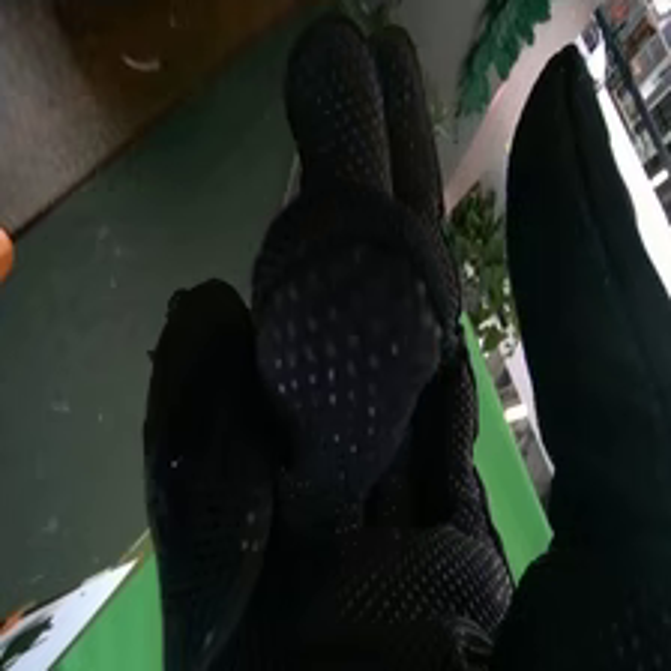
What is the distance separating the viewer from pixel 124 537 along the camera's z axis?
28.2cm

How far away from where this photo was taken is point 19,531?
0.515ft

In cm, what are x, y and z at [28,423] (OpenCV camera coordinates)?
(-11.2, 1.9, 12.2)

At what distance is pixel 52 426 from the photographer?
0.435 feet

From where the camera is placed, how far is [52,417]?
129mm

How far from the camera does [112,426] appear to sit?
0.548ft

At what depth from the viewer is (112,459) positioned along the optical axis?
0.612 ft

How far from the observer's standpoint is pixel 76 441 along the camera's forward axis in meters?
0.151

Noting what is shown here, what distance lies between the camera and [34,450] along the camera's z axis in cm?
13.3

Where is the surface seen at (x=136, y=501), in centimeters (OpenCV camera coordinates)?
(-15.4, 7.2, 25.6)

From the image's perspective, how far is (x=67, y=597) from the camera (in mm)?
262
